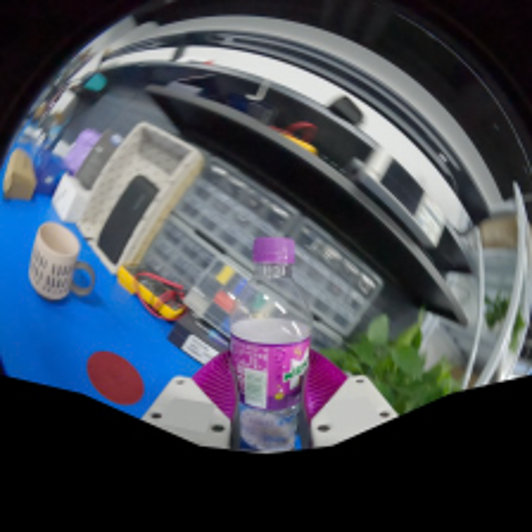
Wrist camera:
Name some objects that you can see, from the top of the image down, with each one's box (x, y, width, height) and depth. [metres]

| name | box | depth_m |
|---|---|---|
| clear plastic organizer box | [173, 157, 126, 109] | 0.486 |
| black smartphone | [97, 176, 62, 88] | 0.387 |
| red round coaster | [88, 352, 57, 52] | 0.180 |

